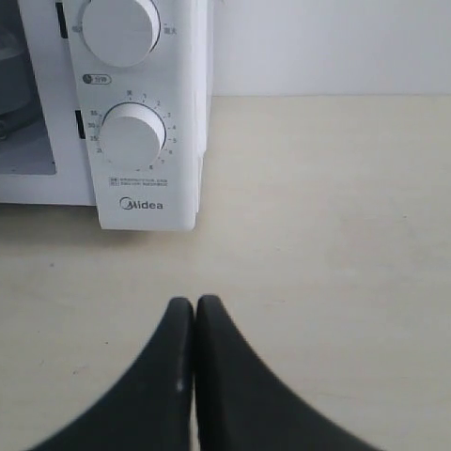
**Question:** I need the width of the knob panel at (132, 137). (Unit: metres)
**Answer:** Approximately 0.045 m.

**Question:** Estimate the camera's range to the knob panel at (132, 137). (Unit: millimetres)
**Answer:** Approximately 319 mm.

